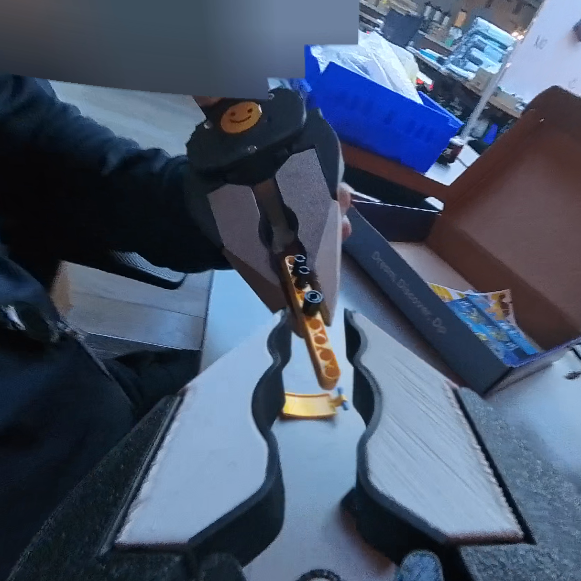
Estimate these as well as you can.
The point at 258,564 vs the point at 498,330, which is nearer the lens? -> point at 258,564
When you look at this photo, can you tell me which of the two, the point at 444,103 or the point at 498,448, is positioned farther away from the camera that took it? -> point at 444,103
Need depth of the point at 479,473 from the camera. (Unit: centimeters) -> 6.7
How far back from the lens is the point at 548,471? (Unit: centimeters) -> 6.6
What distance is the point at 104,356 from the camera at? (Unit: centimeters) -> 45.0
